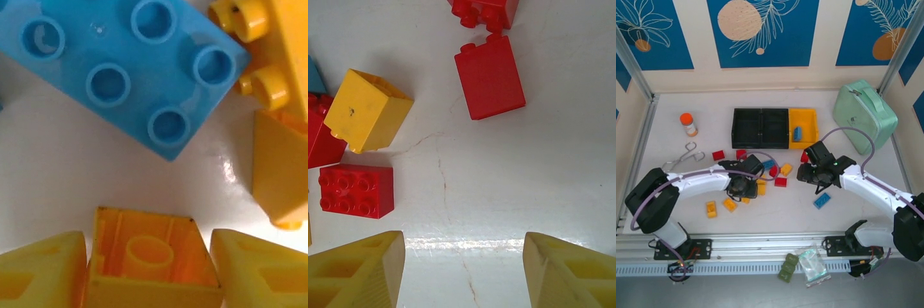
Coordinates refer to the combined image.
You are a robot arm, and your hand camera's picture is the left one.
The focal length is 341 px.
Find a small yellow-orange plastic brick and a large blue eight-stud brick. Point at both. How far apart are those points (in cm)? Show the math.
Small yellow-orange plastic brick: at (154, 278), depth: about 8.0 cm
Large blue eight-stud brick: at (94, 44), depth: about 7.1 cm
Gap in the image plane: about 5.5 cm
Depth gap = 8.0 - 7.1 = 0.9 cm
Total distance = sqrt(gap in the image plane^2 + depth gap^2) = sqrt(5.5^2 + 0.9^2) = 5.6 cm
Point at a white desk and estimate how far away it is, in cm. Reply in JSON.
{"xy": [82, 183], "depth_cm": 10.1}
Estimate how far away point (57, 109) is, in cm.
9.4
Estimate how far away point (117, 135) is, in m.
0.098
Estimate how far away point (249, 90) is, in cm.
8.5
